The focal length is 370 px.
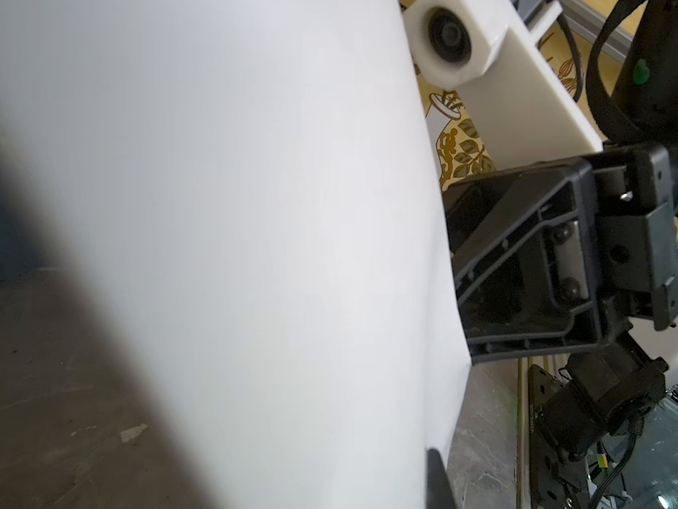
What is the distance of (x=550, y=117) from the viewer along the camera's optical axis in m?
0.113

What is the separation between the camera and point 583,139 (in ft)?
0.368

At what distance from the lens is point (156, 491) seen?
0.249m

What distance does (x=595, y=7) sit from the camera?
49.2 cm

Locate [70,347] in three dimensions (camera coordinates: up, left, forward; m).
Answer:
(-0.062, 0.184, 0.301)

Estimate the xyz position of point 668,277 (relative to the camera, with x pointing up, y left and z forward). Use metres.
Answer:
(-0.007, -0.104, 0.098)

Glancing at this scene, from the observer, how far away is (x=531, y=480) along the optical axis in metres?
0.346

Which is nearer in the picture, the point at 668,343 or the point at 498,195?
the point at 498,195

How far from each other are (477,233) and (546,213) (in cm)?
2.3

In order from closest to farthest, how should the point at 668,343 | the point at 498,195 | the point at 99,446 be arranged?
the point at 498,195 < the point at 99,446 < the point at 668,343

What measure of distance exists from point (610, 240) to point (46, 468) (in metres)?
0.309

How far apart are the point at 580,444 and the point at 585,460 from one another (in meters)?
0.038

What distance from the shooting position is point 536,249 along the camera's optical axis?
11.0 centimetres

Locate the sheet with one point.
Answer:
(224, 228)

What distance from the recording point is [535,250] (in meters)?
0.110

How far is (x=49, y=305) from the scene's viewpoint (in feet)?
1.049

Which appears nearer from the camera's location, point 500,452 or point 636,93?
point 636,93

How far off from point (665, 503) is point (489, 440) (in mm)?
275
